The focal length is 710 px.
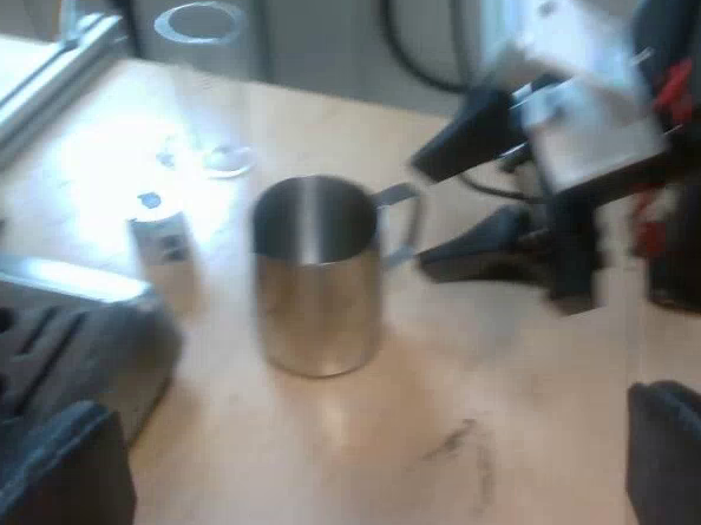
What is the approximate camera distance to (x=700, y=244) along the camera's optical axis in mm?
428

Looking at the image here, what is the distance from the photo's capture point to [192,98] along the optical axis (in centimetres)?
50.4

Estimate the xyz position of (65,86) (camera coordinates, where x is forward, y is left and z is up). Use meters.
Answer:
(0.607, 0.238, 0.147)

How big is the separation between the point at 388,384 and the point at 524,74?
18.3 cm

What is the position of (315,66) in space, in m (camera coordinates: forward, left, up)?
(1.295, 0.062, 0.351)

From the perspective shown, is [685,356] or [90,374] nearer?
[90,374]

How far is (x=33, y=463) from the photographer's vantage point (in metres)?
0.095

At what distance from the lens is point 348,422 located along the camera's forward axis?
38.9 centimetres

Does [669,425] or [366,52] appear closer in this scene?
[669,425]

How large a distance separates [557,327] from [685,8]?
0.673ft

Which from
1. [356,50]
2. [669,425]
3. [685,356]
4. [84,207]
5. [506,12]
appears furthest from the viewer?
[356,50]

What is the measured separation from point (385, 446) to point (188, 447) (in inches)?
4.09

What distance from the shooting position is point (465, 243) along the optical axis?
1.430ft

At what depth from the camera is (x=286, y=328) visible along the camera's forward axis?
1.268 feet

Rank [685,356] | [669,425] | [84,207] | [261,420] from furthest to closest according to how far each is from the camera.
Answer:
[84,207] → [685,356] → [261,420] → [669,425]

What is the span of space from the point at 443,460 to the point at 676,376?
153mm

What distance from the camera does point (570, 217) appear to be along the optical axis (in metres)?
0.338

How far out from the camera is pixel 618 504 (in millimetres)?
359

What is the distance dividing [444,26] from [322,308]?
1022 millimetres

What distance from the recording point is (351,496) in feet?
1.176

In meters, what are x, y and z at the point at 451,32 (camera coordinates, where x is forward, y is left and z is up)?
(1.280, -0.178, 0.407)

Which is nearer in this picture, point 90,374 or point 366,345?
point 90,374

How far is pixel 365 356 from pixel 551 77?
0.185 metres
